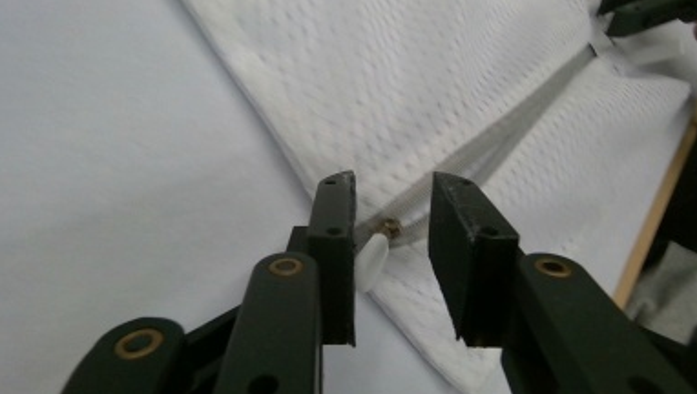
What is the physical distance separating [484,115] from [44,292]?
18.4 cm

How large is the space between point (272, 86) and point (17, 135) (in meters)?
0.07

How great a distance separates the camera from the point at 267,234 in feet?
0.43

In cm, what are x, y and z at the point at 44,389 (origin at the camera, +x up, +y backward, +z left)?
(-4.7, -9.6, 7.4)

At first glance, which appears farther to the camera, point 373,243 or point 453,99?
point 453,99

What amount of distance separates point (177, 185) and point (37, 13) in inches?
2.39

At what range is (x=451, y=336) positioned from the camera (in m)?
0.16

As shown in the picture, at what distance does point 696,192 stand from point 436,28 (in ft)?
1.29

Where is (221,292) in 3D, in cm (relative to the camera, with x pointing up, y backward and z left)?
(-2.9, -11.9, 3.8)

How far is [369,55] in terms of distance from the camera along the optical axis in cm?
16.4

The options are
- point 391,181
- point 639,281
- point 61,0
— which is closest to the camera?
point 61,0

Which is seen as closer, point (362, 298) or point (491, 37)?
point (362, 298)

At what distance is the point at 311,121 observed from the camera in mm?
144

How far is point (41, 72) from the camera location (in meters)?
0.11

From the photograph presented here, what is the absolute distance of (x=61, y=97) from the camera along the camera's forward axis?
11.0 centimetres

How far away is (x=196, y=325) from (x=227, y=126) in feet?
0.21

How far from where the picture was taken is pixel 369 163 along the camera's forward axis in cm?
15.1

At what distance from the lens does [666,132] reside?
30.2 cm

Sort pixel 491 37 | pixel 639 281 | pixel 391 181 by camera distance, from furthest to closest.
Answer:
1. pixel 639 281
2. pixel 491 37
3. pixel 391 181

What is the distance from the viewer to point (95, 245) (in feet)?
0.35

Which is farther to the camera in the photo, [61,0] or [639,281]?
[639,281]

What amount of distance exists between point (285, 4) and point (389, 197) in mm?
85

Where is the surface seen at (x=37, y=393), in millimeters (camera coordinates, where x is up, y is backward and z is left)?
(-48, -96, 76)
